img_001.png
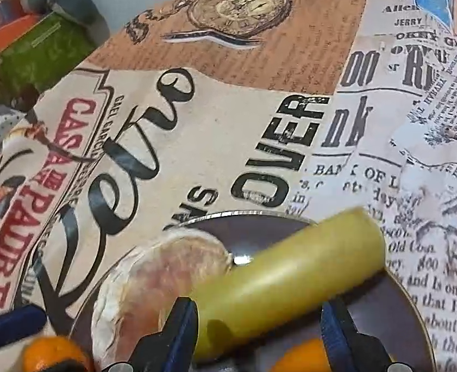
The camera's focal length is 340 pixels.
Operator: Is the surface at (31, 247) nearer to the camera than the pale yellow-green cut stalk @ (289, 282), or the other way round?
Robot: The pale yellow-green cut stalk @ (289, 282) is closest.
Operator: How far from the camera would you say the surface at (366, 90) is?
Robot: About 10.3 inches.
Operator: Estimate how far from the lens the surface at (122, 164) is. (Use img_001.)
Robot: Approximately 10.9 inches.
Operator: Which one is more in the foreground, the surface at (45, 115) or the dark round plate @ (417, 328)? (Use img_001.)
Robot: I'd say the dark round plate @ (417, 328).
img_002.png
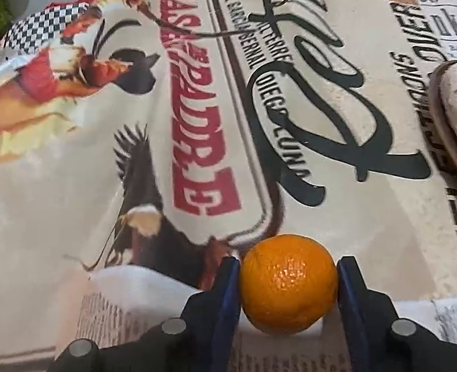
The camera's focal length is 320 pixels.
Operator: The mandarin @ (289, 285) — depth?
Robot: 4.0 inches or so.
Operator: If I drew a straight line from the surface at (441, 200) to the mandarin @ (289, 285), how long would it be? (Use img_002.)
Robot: Somewhere around 4.1 inches.
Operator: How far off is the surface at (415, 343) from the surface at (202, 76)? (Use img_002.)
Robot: roughly 8.0 inches
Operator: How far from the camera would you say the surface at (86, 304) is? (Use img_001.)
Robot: It's roughly 6.9 inches from the lens.
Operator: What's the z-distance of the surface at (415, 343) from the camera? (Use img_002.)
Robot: 2.5 inches or so.
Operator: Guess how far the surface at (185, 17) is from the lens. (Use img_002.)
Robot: About 10.2 inches from the camera.
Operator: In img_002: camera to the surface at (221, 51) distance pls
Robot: It's roughly 9.3 inches from the lens.
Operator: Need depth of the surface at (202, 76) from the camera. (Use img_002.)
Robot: It's about 8.5 inches away.
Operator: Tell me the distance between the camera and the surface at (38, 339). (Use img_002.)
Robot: 4.9 inches or so.
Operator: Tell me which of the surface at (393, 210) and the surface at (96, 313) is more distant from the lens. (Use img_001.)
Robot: The more distant is the surface at (393, 210).
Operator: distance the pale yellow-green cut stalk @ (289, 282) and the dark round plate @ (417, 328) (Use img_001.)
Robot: They're about 2.7 inches apart.
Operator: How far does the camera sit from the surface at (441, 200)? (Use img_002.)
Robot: I'd estimate 5.6 inches.
